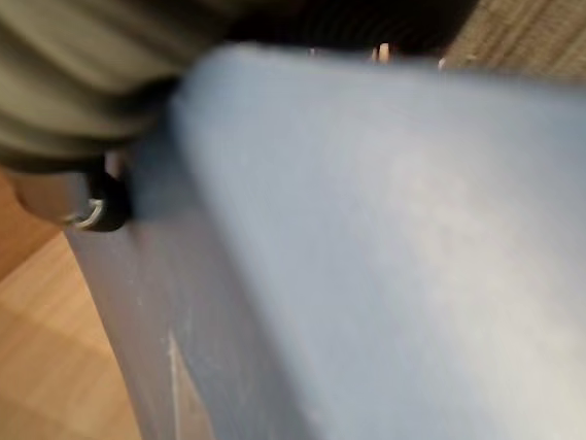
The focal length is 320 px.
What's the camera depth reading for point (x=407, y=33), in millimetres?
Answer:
69 mm from the camera.
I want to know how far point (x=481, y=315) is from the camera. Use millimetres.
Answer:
Roughly 48 mm.
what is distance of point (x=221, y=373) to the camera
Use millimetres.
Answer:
Looks like 81 mm.
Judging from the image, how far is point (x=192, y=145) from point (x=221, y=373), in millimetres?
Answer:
roughly 57 mm
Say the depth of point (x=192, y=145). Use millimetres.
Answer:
Maybe 72 mm.
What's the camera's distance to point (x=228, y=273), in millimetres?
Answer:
Around 70 mm.
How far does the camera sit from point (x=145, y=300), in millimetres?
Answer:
I'd say 107 mm.
